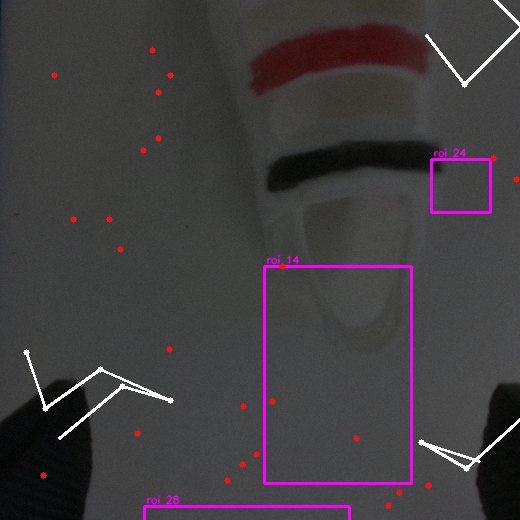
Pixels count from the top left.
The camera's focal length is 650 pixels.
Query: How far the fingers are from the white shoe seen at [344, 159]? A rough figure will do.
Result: Roughly 6cm
